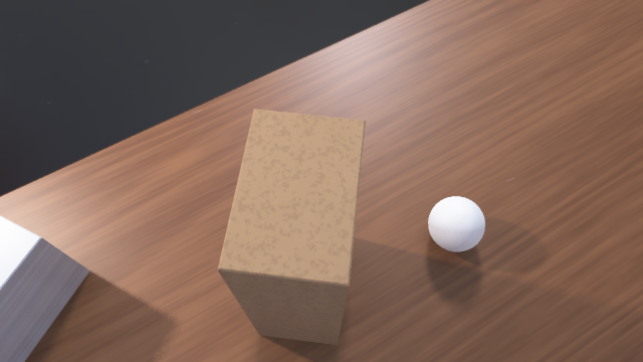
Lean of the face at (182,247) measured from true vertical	90 deg
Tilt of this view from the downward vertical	27 deg
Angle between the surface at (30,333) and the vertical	0 deg
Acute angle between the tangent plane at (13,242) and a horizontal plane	0 deg
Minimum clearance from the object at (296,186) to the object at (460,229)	6 cm
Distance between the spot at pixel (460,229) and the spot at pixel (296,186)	17 cm
